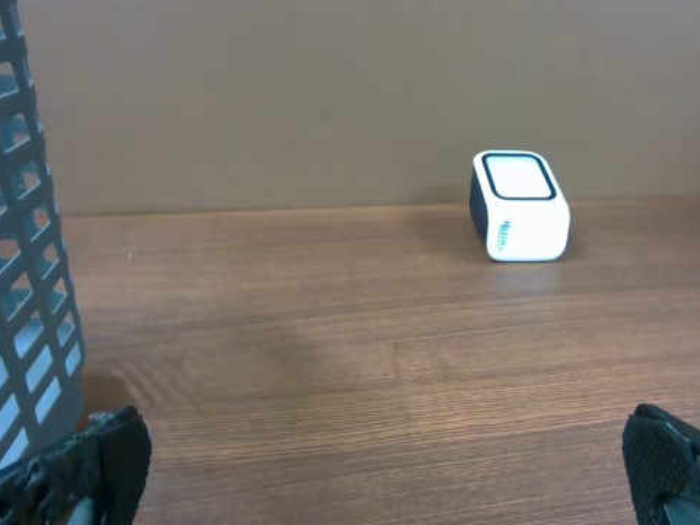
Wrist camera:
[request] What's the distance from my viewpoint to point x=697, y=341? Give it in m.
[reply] 0.380 metres
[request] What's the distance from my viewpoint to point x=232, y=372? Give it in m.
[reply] 0.367 metres
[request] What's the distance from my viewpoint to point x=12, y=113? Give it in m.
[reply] 0.232 metres
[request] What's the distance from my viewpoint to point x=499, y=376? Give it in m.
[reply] 0.352 metres
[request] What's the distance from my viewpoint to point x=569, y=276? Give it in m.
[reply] 0.476 metres
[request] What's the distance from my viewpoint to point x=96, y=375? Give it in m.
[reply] 0.369 metres
